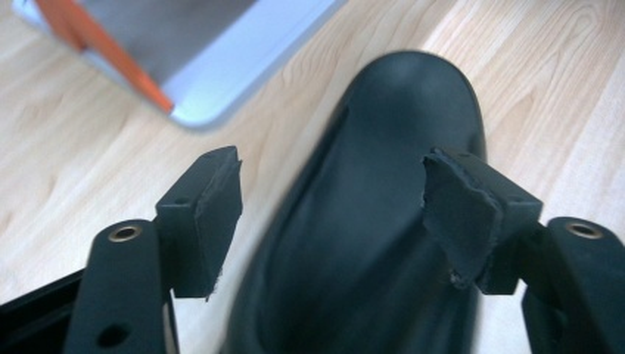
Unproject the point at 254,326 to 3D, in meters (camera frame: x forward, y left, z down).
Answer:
(0.173, 0.032, 0.081)

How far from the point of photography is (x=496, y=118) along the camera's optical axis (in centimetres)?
22.4

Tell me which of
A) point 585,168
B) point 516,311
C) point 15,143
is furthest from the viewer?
point 15,143

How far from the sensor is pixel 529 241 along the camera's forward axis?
0.238 feet

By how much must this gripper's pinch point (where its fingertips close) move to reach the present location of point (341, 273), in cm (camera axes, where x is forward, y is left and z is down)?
(7.6, -1.2, 6.0)

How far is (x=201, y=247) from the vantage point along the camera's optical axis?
0.077 m

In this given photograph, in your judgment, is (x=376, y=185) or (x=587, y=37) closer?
(x=376, y=185)

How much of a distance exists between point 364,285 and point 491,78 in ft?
0.597

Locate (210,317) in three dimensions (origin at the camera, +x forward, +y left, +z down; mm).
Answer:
(177, 57, 78)

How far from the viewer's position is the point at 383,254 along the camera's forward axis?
0.186 m

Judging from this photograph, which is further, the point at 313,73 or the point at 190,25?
the point at 190,25

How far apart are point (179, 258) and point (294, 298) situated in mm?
116

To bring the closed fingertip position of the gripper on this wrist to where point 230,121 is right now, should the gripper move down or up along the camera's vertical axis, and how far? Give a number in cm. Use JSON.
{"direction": "up", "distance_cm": 3.6}

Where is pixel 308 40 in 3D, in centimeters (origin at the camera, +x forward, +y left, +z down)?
(26.7, 0.3, -11.4)

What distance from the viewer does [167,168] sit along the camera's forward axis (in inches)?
8.67

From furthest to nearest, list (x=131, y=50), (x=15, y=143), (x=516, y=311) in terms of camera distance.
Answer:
(x=131, y=50) → (x=15, y=143) → (x=516, y=311)

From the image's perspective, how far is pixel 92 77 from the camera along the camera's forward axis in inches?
10.30

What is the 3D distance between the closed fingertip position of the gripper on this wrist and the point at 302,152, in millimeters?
114

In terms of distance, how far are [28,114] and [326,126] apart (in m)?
0.233

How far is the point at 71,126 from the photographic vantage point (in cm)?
24.1

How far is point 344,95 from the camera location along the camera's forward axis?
240mm

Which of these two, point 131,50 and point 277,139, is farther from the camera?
point 131,50

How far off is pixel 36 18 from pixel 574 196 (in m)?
0.454

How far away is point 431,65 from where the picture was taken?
242 millimetres

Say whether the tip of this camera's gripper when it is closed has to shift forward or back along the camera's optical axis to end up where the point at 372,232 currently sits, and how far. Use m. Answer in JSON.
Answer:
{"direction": "forward", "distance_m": 0.085}

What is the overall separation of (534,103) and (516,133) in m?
0.031

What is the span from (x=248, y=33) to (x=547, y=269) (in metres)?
0.269
